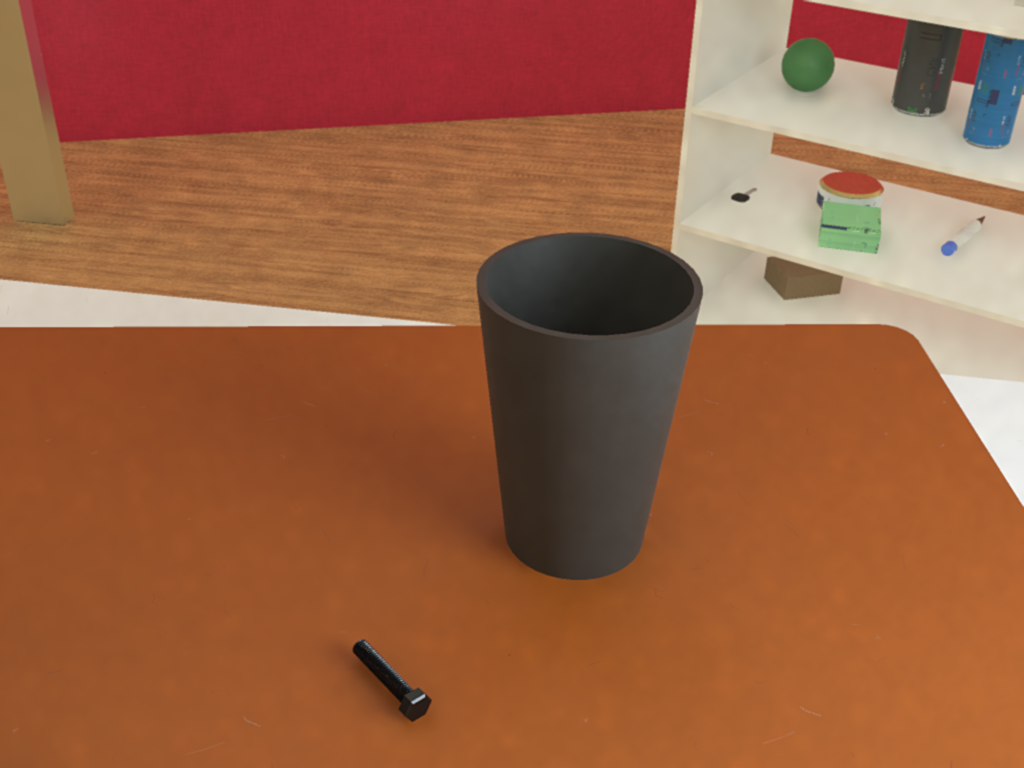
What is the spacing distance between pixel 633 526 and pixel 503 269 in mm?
105

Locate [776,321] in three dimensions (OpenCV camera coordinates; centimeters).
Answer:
(37.3, -8.8, 166.5)

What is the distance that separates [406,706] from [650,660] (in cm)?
8.6

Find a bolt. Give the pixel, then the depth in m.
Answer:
[393, 682], 0.386 m

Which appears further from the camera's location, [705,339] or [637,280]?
[705,339]

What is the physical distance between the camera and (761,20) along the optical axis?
1.57m

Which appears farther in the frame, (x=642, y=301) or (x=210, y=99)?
(x=210, y=99)

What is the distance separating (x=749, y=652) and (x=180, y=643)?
7.76 inches

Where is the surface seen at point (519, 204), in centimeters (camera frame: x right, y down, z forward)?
(1.5, -36.2, 237.9)

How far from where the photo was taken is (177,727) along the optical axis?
378 mm

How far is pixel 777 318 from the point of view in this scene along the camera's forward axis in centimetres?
167.3

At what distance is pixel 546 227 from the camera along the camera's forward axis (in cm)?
229.2

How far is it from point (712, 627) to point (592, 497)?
6.4cm

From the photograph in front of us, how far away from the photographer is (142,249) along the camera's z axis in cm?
218.2

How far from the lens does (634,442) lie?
40.1 cm

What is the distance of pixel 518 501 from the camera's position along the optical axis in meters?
0.43

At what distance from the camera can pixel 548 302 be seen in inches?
17.30

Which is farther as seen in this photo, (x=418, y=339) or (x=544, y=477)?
(x=418, y=339)
